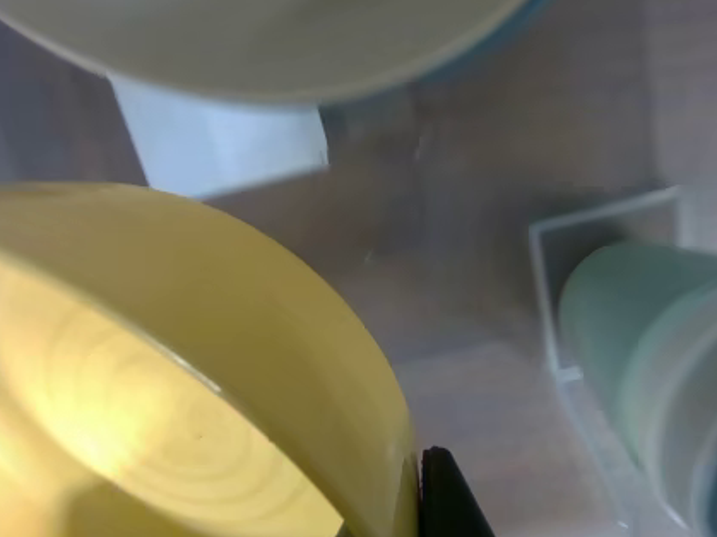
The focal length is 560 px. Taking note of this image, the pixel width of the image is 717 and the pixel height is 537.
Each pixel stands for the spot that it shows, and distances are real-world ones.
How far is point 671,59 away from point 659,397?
15.5cm

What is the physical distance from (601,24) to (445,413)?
0.181 meters

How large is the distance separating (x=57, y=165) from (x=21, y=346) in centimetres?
13.6

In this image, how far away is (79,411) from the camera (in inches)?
4.94

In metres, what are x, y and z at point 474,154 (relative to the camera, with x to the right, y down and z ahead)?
(0.049, -0.047, 0.229)

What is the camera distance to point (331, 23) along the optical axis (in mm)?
195

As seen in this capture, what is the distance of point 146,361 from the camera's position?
0.117 m

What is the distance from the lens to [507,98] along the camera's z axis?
0.734 ft

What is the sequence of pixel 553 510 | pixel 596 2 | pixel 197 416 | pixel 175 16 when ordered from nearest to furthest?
pixel 197 416
pixel 175 16
pixel 596 2
pixel 553 510

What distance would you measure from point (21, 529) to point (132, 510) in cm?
2.1

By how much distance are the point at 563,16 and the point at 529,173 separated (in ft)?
0.207

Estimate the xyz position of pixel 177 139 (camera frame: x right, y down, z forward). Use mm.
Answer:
(-71, -51, 230)

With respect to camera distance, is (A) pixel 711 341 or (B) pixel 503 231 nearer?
(A) pixel 711 341

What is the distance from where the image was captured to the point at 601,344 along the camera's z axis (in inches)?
6.95

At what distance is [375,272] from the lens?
242mm

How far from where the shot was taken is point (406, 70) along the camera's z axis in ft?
0.490

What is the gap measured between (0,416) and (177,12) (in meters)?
0.136

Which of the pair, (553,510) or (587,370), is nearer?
(587,370)

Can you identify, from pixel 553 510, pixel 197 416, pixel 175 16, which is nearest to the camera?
pixel 197 416

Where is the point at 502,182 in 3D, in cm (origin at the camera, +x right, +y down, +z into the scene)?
(6.1, -3.7, 23.2)

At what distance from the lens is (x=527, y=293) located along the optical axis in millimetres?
243

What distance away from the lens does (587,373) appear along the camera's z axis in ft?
0.648

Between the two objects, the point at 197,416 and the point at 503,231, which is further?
the point at 503,231
